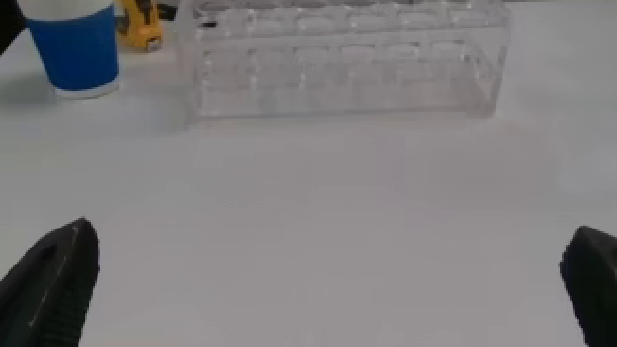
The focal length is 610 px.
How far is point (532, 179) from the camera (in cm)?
39.6
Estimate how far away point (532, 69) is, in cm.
51.8
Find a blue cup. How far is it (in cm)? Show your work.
Position in the image: (67, 10)
Edge pixels: (36, 43), (112, 18)
Size in pixels = √((112 − 36)² + (43 − 18)²) = 80 px
Physical size ≈ 6.2 cm
Depth = focal length × physical size / size in pixels = 610 × 6.2 / 80 = 47.3 cm
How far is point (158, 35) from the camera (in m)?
0.58
